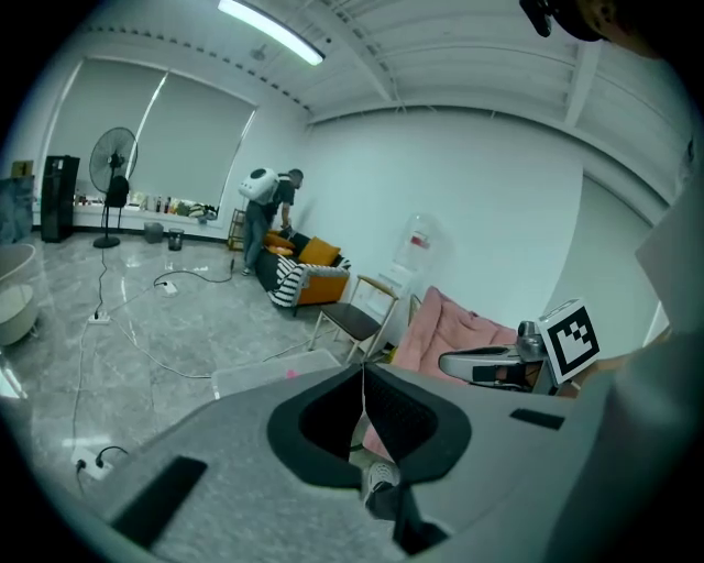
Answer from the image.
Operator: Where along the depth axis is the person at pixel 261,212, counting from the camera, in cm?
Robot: I'd say 169.3 cm.
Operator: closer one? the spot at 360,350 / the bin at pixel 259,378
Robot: The bin at pixel 259,378 sits closer.
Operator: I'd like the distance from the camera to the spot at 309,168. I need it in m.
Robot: Looks like 2.430 m.
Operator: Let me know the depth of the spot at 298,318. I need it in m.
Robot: The camera is 1.578 m from the spot at 298,318.
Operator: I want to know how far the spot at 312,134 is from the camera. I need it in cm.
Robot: Somewhere near 247.9 cm.
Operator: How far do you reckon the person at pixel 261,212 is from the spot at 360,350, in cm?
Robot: That's roughly 185.3 cm.
